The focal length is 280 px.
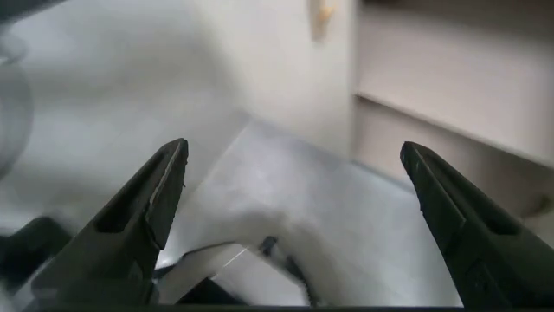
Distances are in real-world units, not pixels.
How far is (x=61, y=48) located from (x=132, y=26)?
13.2 centimetres

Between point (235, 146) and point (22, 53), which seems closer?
point (22, 53)

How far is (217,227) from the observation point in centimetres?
95.8

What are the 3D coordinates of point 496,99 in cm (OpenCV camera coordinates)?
(39.5, -9.9, 49.9)

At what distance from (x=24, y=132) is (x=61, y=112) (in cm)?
6.9

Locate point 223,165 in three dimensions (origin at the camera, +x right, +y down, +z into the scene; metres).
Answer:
(-0.192, 0.043, 1.050)

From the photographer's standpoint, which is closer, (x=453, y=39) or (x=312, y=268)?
(x=453, y=39)

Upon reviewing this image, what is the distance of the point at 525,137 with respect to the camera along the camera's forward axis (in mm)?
457

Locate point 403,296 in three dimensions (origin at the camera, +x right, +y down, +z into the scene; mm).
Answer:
(352, 390, 767)

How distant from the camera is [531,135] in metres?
0.456

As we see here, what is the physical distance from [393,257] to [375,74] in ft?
1.763

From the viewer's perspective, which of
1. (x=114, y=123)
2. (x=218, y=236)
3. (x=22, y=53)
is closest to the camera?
(x=22, y=53)

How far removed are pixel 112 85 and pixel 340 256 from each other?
746 mm

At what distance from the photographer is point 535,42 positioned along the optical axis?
1.764 ft

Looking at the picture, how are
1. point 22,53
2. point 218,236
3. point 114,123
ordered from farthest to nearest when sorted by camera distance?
1. point 218,236
2. point 114,123
3. point 22,53

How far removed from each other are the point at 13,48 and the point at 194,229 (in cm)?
68.9

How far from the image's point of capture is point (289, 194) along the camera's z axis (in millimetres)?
953

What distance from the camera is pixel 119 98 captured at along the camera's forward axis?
0.619 meters

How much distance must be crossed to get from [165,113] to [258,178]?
396mm

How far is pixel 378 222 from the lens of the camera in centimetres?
86.3

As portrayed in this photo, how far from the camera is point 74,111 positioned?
0.565 metres

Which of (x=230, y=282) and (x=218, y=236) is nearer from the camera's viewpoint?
(x=230, y=282)

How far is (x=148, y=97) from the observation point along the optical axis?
0.669 metres
